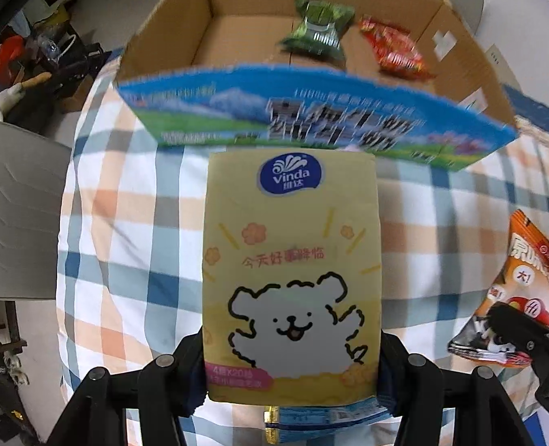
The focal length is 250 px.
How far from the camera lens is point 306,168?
86 mm

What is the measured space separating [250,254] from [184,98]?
0.443 feet

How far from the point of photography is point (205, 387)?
74 millimetres

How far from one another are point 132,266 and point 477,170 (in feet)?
1.316

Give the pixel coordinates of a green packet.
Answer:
(320,26)

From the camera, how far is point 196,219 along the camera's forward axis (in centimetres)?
21.2

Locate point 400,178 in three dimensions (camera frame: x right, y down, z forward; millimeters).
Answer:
(125, -47, 225)

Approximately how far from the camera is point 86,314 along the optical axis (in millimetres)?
193

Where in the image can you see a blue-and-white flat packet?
[328, 418]

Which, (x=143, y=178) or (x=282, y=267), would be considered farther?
(x=143, y=178)

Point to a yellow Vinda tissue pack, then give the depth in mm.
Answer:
(292, 270), 80 mm

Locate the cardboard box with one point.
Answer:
[470,63]

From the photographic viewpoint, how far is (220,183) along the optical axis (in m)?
0.088

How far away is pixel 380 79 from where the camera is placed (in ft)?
0.819

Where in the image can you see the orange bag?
[530,286]

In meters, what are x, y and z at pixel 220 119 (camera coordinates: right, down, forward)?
(-0.043, -0.083, 0.182)

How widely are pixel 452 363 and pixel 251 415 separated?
22.1cm

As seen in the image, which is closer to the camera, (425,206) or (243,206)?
(243,206)

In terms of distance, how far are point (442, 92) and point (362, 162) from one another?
30.3 cm

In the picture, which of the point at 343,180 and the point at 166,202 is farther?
the point at 166,202

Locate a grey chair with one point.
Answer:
(11, 213)

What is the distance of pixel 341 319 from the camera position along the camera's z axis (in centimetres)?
7.6

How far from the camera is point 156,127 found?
0.616 ft
